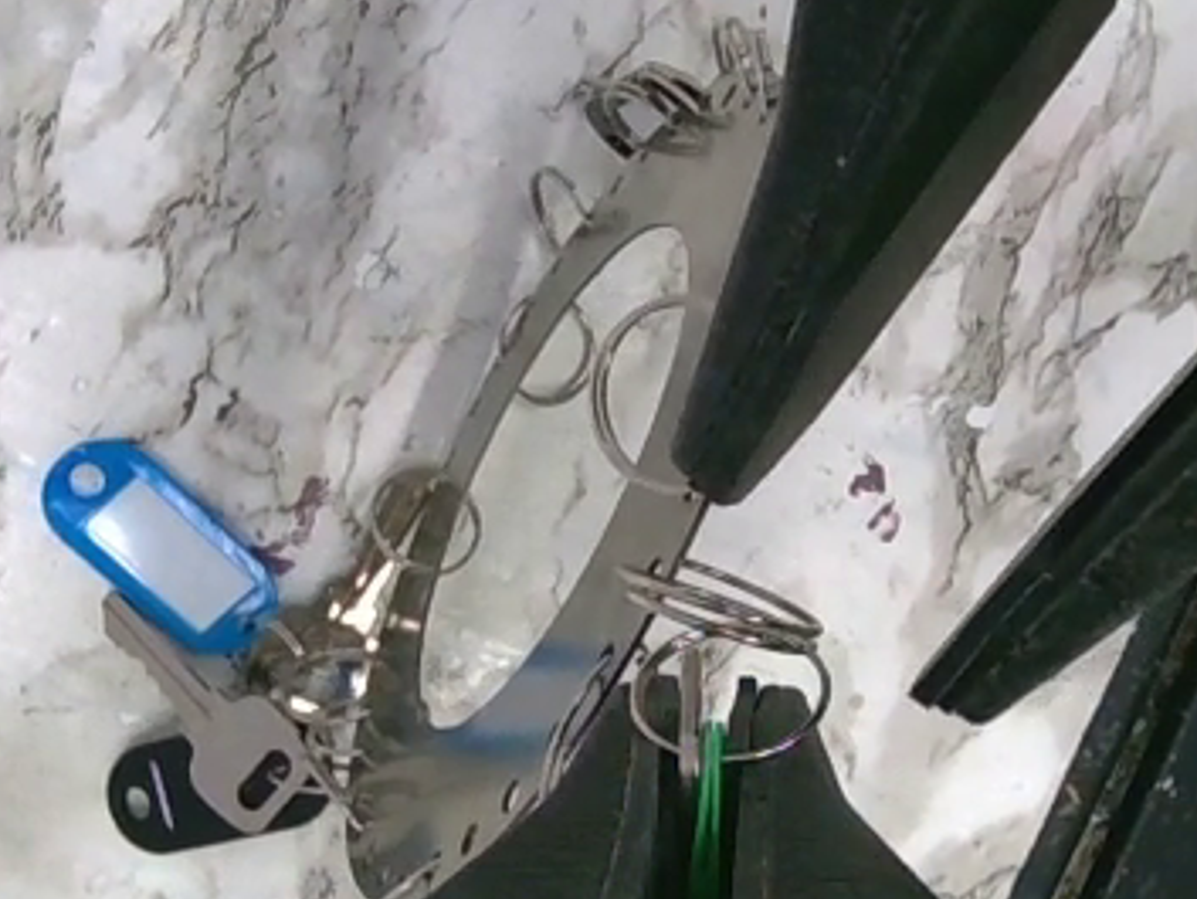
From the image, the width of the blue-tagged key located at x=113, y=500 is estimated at 2.1 cm.
